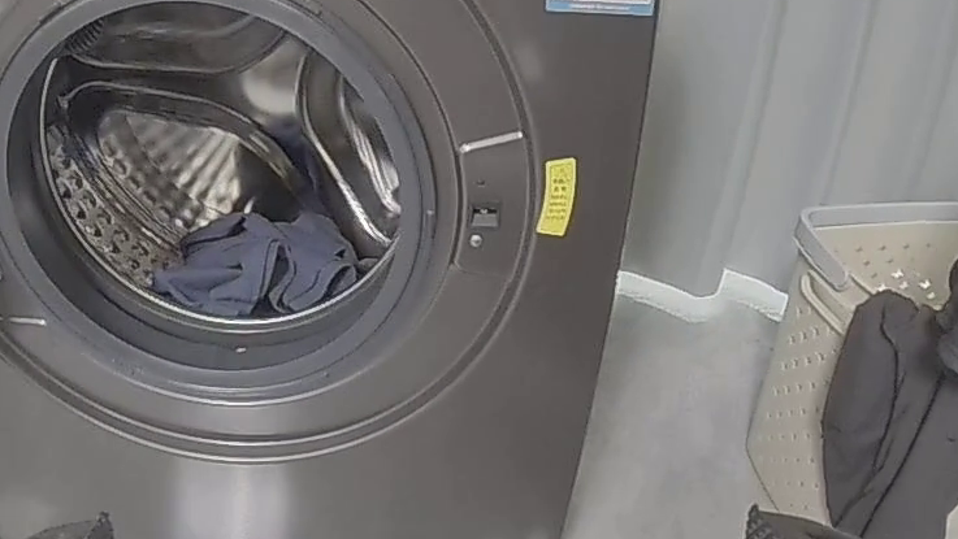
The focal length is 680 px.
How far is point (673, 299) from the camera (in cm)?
116.4
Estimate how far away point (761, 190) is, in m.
1.123
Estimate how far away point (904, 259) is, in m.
0.760
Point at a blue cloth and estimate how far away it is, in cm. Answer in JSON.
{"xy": [238, 268], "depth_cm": 59.8}
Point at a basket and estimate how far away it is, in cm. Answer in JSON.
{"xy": [871, 247], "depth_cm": 74.8}
